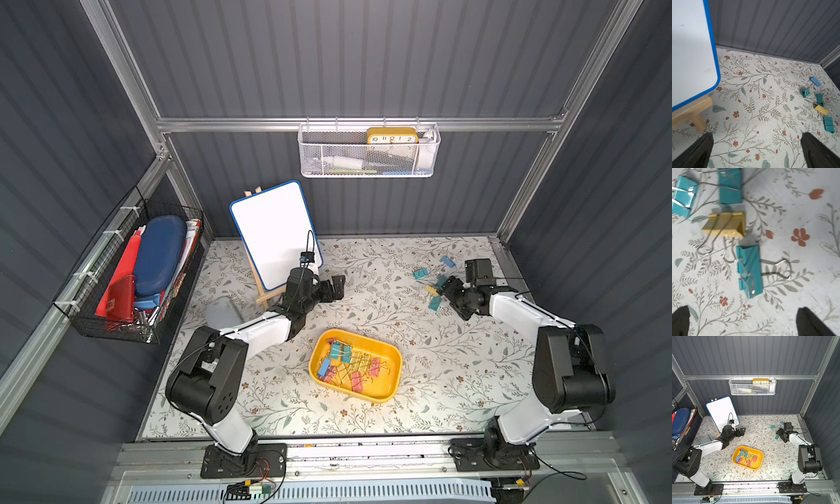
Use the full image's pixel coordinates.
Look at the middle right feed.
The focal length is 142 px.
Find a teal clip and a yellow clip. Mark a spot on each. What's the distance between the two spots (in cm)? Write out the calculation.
Teal clip: at (748, 270), depth ~ 15.2 cm
Yellow clip: at (725, 227), depth ~ 15.8 cm
Gap in the image plane ~ 5.0 cm
Depth gap = 15.8 - 15.2 = 0.6 cm
Distance = sqrt(gap in the image plane**2 + depth gap**2) = sqrt(5.0**2 + 0.6**2) = 5.0 cm
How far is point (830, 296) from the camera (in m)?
0.13
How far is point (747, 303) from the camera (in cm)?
17.5
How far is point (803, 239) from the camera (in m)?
0.14
